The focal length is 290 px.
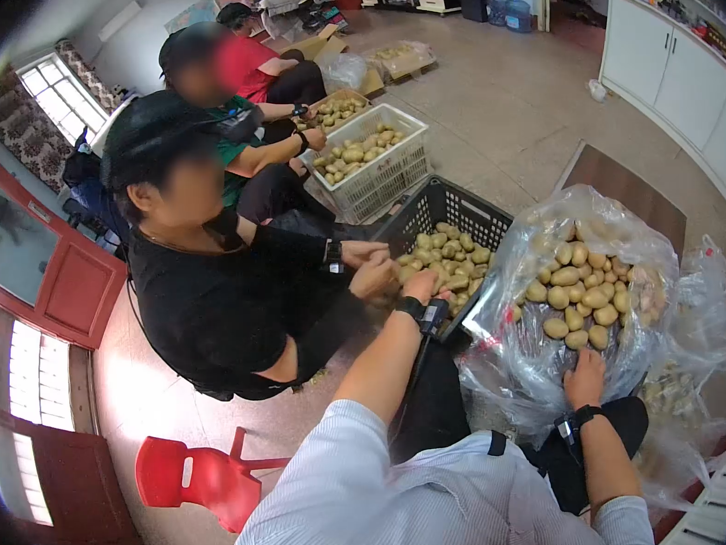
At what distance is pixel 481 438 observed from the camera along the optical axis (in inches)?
17.92

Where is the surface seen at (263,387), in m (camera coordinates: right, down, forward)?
(-0.254, 0.290, 0.650)

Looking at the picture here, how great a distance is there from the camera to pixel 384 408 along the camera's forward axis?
362 millimetres

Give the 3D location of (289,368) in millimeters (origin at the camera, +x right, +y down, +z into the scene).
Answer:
(-141, 181, 509)

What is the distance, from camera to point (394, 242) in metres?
0.966

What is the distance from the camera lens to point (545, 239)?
1.836ft

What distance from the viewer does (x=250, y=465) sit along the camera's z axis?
2.226 feet

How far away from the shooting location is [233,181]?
3.231ft

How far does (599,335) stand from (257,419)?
1.213m

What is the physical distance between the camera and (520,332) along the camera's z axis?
0.608 meters

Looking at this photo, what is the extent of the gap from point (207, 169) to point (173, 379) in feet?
4.468

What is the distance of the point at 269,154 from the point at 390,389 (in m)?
0.814

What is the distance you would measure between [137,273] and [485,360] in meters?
0.797

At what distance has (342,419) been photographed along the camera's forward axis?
322 millimetres

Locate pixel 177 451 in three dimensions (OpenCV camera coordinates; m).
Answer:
(-0.617, 0.572, 0.642)

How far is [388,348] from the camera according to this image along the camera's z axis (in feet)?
1.311

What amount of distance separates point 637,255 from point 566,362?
341mm
